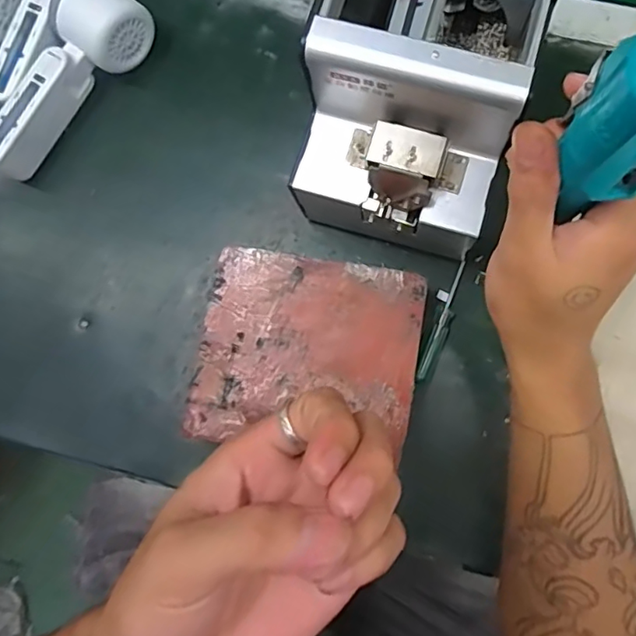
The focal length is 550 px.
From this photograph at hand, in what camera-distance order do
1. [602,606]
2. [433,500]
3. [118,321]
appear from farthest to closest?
[118,321], [433,500], [602,606]

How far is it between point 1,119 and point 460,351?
376 mm

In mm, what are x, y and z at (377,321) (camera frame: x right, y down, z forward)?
(41, 1, 368)

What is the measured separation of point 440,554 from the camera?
38.9 cm

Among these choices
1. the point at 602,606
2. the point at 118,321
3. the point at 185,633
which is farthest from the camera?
the point at 118,321

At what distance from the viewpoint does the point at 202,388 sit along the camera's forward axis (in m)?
0.378

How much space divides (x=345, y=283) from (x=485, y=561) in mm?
209

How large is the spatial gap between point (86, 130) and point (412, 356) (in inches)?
12.70

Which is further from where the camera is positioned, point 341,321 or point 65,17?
point 65,17

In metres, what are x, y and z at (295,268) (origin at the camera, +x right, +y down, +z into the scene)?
(-0.014, -0.035, 0.377)

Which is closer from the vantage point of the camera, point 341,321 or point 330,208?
point 341,321

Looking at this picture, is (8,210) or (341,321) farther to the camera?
(8,210)

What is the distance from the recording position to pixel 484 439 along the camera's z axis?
1.271 ft

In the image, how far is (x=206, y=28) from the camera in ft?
1.464

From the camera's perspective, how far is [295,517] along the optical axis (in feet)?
0.671

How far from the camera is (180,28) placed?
0.450m

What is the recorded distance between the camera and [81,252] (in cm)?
44.3

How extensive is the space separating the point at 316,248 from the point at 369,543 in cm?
24.6

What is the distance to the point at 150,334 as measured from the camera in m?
0.427

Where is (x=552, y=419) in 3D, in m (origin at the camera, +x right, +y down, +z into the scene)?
(0.127, 0.054, 0.294)

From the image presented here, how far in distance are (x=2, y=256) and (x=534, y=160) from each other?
40.8cm

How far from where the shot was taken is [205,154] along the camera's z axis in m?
0.447

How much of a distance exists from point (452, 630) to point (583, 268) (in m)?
0.415
